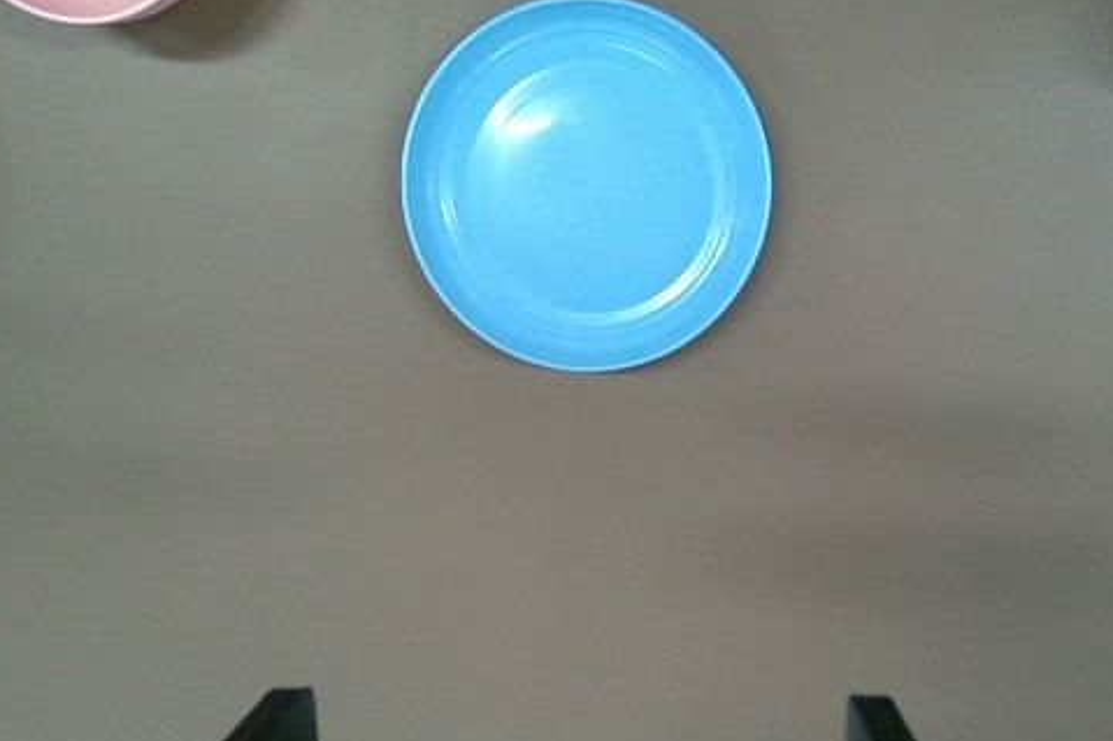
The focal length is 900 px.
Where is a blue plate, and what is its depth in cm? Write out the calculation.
Location: (589, 170)
Edge pixels: (403, 183), (770, 183)
Span in pixels = 770 − 403 = 367 px
True span ≈ 19.9 cm
Distance from the camera = focal length × true span ÷ span in pixels = 900 × 19.9 ÷ 367 = 48.8 cm
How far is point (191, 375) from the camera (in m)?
0.527
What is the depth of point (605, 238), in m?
0.504
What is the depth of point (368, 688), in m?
0.568
